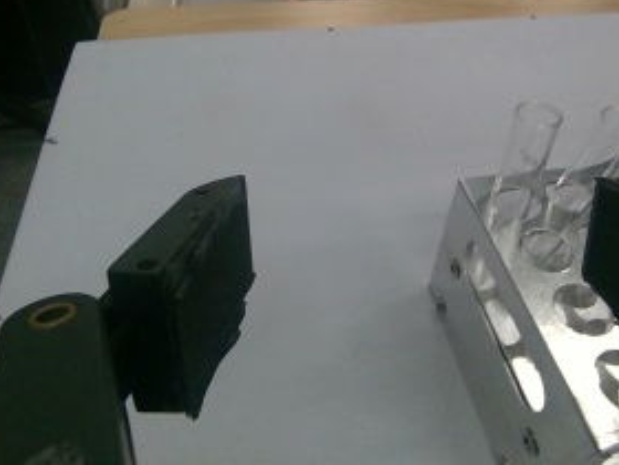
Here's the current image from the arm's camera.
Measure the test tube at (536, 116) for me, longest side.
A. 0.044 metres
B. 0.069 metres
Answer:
A
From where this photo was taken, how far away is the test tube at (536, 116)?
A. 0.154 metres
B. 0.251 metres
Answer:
A
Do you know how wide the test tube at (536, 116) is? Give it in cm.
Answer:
1.4 centimetres
